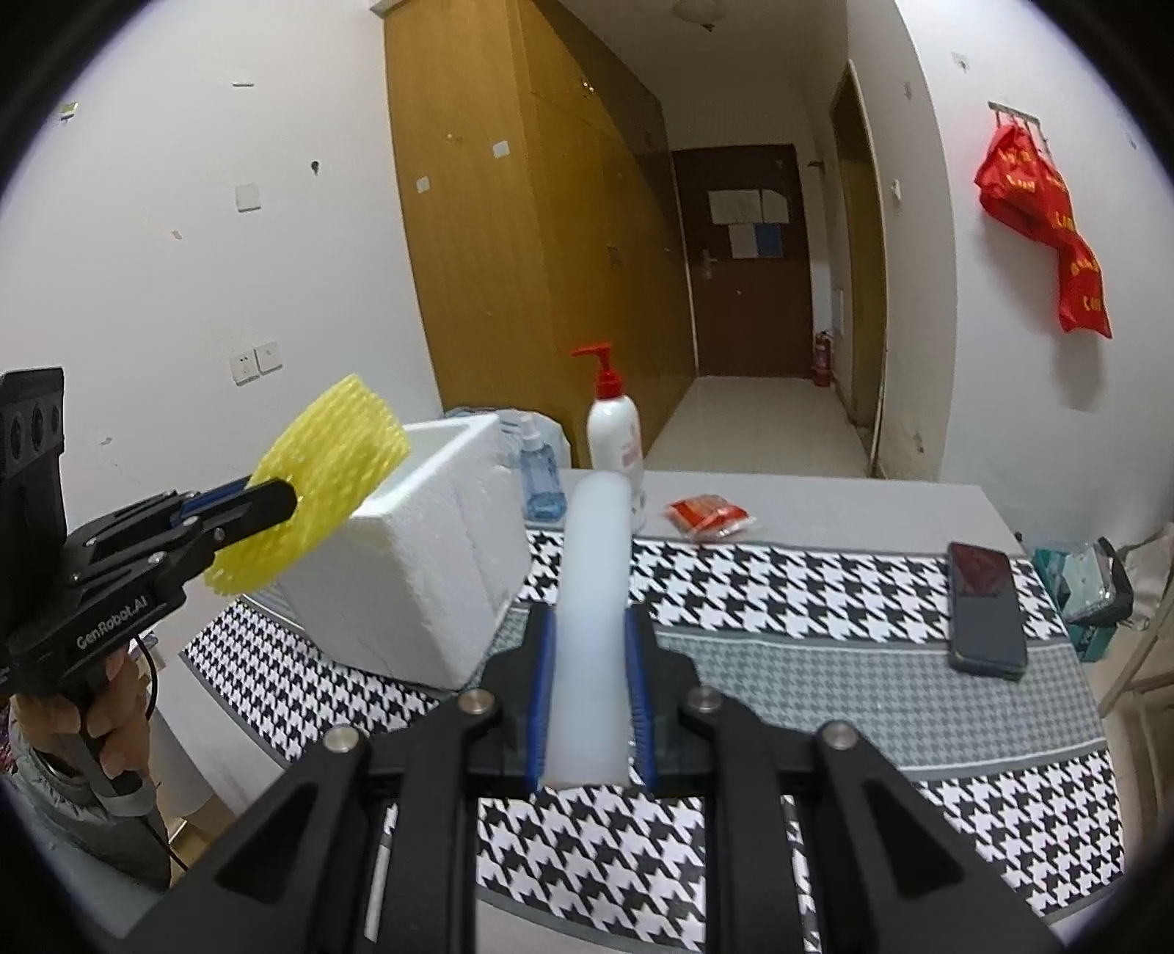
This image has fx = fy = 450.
**Question:** 20 cm wide hole, the small red packet pass or not
**Answer:** Yes.

**Question:** Which has the larger depth value, the small red packet or the white foam stick?
**Answer:** small red packet

